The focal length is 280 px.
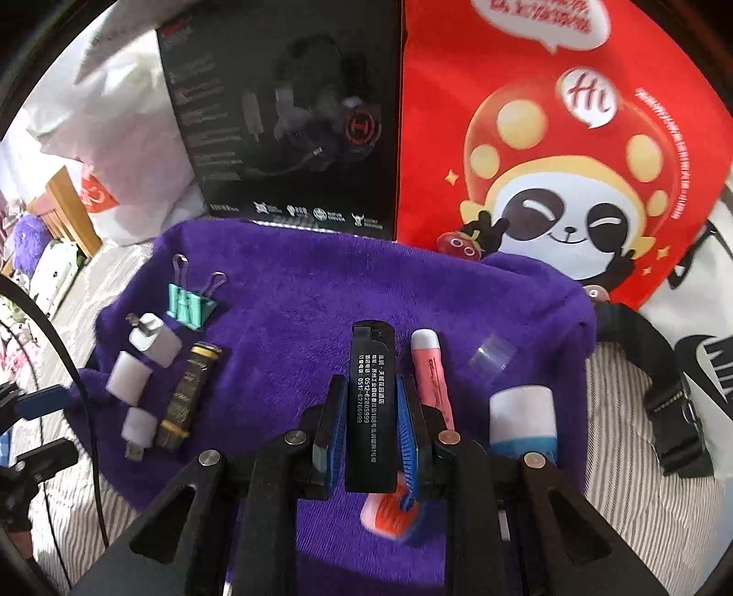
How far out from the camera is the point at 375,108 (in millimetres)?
141

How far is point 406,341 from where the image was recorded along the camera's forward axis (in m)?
0.172

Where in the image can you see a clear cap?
(490,355)

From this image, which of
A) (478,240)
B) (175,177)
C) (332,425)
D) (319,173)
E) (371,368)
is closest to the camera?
(332,425)

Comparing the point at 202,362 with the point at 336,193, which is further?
the point at 336,193

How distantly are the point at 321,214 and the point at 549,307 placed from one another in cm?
18.8

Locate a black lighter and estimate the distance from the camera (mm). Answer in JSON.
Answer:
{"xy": [371, 404], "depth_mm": 111}

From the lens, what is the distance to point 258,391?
154mm

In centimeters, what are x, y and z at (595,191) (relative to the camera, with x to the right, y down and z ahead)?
(12.9, -6.9, 11.3)

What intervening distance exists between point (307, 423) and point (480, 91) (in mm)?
169

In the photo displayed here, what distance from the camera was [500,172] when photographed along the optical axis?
13.4 centimetres

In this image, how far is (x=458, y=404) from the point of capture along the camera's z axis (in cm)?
14.8

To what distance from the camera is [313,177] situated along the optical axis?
19.8 centimetres

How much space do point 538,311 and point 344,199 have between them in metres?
0.162

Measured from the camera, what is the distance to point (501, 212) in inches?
5.94

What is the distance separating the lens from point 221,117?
0.533 ft

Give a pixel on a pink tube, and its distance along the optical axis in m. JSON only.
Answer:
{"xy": [431, 376], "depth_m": 0.146}

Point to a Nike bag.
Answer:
[706,362]

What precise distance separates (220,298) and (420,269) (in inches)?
5.88

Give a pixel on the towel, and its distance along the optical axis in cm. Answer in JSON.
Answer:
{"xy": [298, 284], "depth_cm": 19.6}

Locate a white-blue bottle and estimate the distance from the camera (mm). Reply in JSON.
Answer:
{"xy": [522, 420], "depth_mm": 109}

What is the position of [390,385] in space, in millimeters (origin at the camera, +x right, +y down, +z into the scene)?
(7, 31, 115)

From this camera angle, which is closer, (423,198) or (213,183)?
(423,198)
